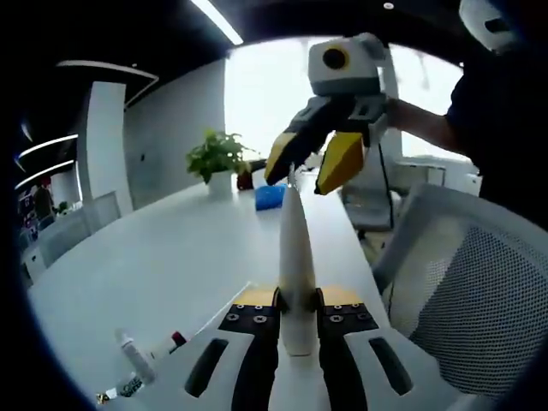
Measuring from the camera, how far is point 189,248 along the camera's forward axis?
1.262ft

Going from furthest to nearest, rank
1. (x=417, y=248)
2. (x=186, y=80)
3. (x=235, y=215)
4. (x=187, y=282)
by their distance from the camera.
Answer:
1. (x=186, y=80)
2. (x=235, y=215)
3. (x=187, y=282)
4. (x=417, y=248)

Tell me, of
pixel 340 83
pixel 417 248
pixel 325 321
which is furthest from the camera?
pixel 417 248

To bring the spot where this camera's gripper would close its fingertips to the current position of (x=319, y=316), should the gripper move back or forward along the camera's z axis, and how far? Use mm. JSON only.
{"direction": "back", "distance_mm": 41}

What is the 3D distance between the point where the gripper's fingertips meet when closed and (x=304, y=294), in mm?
30

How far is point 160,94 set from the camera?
1.807m

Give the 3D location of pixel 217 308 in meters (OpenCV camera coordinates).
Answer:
(-0.107, 0.140, 0.216)

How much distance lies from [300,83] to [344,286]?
234.6 cm

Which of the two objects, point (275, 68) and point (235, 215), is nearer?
point (235, 215)

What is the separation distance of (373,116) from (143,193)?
3.309 meters

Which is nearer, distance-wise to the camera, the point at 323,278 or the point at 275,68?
the point at 323,278

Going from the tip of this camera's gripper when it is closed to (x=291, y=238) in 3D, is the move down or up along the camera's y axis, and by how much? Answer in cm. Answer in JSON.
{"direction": "up", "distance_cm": 3.6}

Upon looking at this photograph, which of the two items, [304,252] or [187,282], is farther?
[187,282]

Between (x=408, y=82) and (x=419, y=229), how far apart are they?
8.142ft

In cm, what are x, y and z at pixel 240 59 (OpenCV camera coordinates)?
(-70.8, -205.1, 175.0)

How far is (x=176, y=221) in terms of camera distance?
0.575m

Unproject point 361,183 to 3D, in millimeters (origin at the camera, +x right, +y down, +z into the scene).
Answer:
(638, -246, 1570)

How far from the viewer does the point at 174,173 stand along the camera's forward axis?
87.04 inches

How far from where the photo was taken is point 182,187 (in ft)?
7.505

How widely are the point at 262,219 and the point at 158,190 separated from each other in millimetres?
2660

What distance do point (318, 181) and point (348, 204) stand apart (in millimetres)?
1678

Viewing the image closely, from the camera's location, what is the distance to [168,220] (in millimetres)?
592

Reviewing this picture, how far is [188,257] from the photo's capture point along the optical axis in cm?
34.7

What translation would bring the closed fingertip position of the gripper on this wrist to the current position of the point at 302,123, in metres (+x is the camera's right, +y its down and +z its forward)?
(0.012, -0.126, 0.020)

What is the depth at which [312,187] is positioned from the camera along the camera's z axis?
0.907 meters

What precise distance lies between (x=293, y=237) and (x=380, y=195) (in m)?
1.651

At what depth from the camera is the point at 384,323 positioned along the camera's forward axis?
0.556ft
